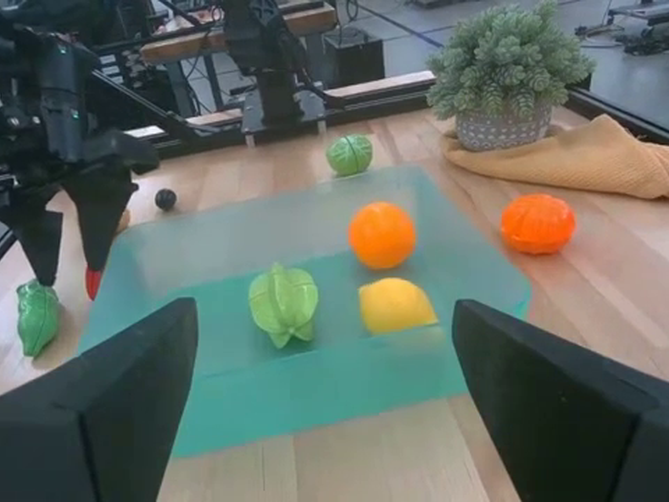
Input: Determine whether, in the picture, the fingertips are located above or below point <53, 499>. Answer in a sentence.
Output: The fingertips appear above point <53, 499> in the picture.
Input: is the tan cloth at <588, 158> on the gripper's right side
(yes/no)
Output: Yes
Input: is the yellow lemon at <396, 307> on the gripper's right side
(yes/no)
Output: Yes
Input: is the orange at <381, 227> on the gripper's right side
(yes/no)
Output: Yes
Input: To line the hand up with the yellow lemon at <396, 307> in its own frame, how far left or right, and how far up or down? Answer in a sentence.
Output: Shift 5.8 cm to the right and 8.2 cm down.
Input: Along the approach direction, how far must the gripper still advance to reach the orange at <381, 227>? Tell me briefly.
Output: 23.7 cm in the pointing direction.
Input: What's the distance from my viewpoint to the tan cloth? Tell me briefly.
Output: Approximately 41.4 cm.
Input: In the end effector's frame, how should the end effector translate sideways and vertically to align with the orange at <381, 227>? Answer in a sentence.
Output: The alignment correction needed for the orange at <381, 227> in the gripper frame is 6.0 cm to the right and 5.3 cm down.
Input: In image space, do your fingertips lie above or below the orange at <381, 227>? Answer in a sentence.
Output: In the picture, the fingertips are below the orange at <381, 227>.
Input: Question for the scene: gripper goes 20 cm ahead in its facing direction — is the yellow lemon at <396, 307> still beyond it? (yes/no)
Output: No
